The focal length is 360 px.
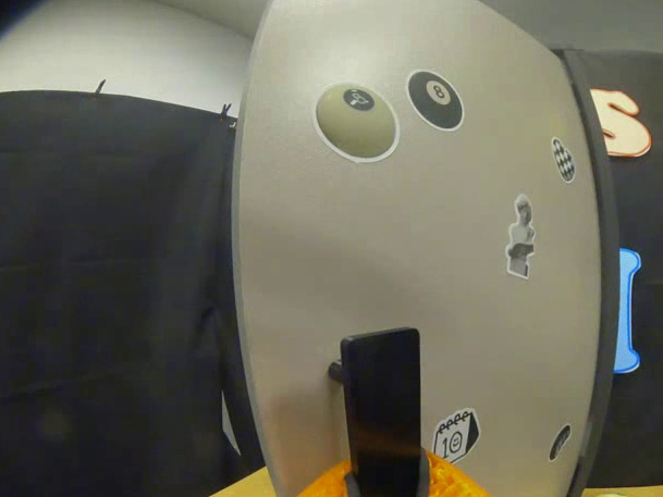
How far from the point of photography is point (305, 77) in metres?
0.158

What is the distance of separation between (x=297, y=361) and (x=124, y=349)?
0.797 metres

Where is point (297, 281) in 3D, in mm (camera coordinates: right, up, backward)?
(-14, -15, -142)

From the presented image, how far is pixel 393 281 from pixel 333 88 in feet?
0.380

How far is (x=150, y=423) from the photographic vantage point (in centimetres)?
70.6

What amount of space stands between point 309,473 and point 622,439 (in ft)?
2.755

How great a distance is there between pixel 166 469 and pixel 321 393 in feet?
2.923

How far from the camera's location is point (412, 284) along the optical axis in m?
0.170

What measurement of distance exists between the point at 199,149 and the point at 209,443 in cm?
89.6

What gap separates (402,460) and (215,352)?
0.829 m

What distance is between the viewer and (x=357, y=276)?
15.6 centimetres

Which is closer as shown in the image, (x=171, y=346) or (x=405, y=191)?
(x=405, y=191)

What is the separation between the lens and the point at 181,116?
906 millimetres

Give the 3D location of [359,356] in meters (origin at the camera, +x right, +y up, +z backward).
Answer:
(0.009, -0.042, -0.118)

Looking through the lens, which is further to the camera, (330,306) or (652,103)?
(652,103)

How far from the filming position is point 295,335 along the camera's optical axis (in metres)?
0.138

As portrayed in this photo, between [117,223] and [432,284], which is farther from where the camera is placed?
[117,223]

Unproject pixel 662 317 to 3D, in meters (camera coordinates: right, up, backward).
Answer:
(0.694, -0.128, -0.504)

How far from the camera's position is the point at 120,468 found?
0.618 m

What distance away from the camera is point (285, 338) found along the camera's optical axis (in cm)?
13.5

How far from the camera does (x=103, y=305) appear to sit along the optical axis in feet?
2.379
